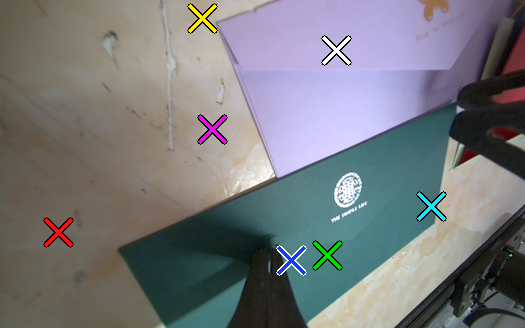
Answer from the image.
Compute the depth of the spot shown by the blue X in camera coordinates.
10.7 cm
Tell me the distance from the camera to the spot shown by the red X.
6.0 cm
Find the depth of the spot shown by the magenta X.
7.2 cm
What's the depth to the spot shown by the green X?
12.0 cm
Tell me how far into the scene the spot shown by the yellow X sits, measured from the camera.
6.2 cm
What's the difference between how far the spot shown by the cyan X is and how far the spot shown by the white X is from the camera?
8.1 cm
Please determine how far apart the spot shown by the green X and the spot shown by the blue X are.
2.9 cm
